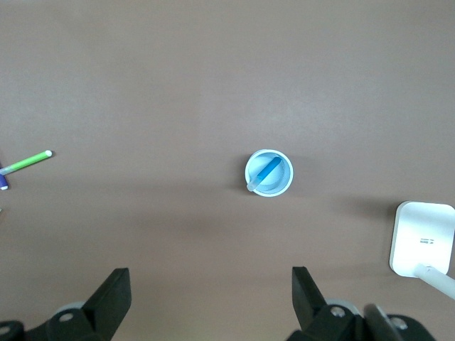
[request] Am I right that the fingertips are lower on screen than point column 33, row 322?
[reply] no
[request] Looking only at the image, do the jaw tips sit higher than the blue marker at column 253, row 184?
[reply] no
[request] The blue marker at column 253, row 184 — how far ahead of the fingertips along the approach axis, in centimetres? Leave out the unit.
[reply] 36.8
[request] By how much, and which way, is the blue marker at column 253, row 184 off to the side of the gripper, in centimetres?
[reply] 6.1 to the right
